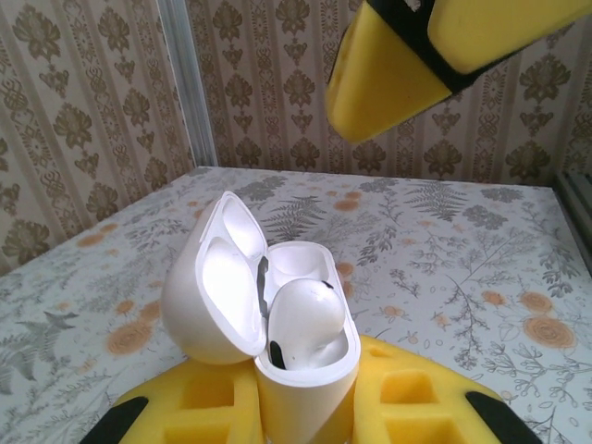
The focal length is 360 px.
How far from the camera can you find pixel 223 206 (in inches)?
3.69

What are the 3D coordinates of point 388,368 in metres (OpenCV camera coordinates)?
(0.017, 0.028, 0.070)

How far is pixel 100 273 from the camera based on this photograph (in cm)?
47.8

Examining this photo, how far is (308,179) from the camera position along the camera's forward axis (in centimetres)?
70.7

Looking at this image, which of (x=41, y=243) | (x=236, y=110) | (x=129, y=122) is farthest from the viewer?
(x=236, y=110)

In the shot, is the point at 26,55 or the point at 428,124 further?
the point at 428,124

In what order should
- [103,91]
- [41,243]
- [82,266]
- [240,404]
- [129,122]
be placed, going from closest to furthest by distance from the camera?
1. [240,404]
2. [82,266]
3. [41,243]
4. [103,91]
5. [129,122]

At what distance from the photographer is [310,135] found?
763 mm

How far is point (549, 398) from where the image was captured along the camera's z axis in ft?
0.876

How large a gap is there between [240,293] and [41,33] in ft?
2.135

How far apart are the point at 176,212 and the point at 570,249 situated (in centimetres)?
57.9

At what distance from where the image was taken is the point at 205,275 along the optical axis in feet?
0.216

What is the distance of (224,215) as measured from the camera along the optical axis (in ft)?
0.309

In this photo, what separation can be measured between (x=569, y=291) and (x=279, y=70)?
1.988 ft

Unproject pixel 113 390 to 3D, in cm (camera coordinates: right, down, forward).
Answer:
(-16.1, 14.6, 31.0)

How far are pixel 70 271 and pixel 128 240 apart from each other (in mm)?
90

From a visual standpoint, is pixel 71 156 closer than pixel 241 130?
Yes

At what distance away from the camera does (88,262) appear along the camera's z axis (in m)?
0.505

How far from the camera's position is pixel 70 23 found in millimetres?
562

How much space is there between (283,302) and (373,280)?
35.7 cm

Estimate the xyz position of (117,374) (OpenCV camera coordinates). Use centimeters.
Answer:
(-16.6, 13.8, 32.6)

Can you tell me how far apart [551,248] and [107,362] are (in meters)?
0.506

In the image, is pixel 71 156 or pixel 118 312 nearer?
pixel 118 312
